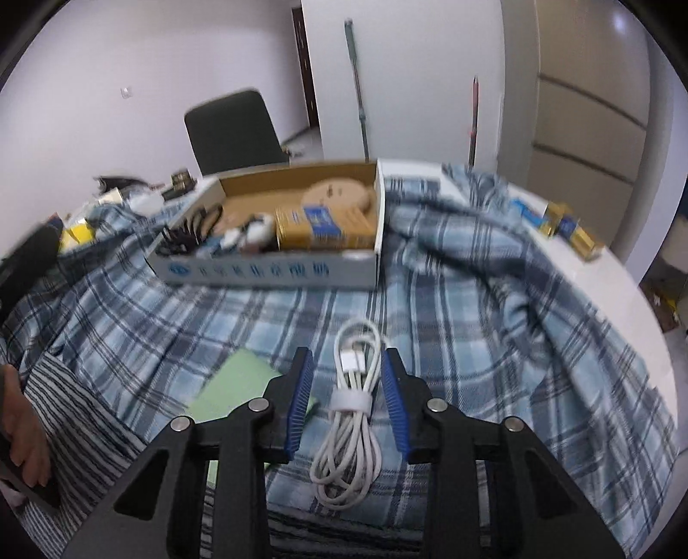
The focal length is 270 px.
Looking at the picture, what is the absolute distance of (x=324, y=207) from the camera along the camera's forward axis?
0.819 feet

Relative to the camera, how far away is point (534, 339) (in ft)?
0.491

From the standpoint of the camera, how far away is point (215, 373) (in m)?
0.173

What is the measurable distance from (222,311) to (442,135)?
1.319 meters

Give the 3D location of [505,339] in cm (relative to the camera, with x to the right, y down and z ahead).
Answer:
(10.7, 3.4, 14.9)

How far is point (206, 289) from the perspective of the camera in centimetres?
23.7

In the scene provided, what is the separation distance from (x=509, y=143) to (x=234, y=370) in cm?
124.1

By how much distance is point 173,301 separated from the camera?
229 millimetres

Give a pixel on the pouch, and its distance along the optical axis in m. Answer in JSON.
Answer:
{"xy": [237, 388], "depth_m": 0.154}

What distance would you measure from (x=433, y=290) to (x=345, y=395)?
0.376 ft

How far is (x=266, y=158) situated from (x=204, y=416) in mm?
1166

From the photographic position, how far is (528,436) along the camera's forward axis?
5.4 cm

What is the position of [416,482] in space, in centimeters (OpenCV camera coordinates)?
(4.0, 10.7, 11.2)

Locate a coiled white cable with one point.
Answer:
[350,412]

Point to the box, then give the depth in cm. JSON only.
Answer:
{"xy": [267, 268], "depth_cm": 20.8}

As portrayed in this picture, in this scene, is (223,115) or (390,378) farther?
(223,115)

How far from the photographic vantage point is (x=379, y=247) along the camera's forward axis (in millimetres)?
188

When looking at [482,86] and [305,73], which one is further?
[305,73]

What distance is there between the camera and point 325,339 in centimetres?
18.8

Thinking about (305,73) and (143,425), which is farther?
(305,73)
